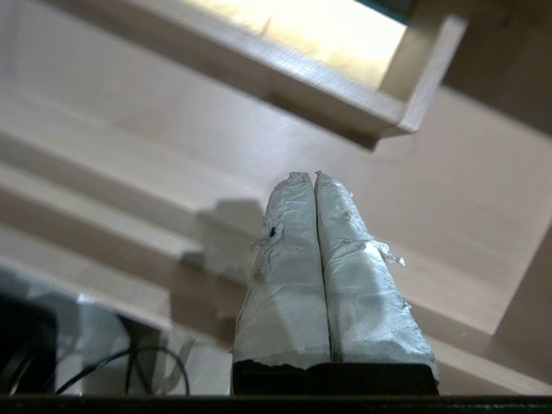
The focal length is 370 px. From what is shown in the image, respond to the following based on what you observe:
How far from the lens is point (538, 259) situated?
0.45 meters

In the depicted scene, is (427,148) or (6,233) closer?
(6,233)

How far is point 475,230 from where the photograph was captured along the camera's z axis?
1.503 ft

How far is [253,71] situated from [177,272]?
0.20 m

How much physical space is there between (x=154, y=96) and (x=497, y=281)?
475mm

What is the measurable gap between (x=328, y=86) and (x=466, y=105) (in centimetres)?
22.0

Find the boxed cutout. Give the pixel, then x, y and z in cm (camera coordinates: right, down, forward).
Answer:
[347, 108], at (6.7, -9.1, 34.5)

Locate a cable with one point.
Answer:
(115,356)

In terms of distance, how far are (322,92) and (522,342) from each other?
1.235 feet

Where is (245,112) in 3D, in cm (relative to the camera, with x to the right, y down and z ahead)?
(-3.5, -10.9, 42.9)

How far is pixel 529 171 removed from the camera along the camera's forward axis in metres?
0.45

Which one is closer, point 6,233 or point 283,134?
point 6,233

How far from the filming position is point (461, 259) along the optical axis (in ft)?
1.52

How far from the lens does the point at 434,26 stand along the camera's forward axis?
33.7 centimetres

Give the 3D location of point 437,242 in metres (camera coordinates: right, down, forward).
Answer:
(0.201, 0.045, 0.458)

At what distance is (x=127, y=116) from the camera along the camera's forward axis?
0.42 metres

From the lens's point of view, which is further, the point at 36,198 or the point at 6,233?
the point at 36,198

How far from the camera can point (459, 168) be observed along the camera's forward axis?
1.471ft

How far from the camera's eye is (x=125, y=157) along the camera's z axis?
430mm
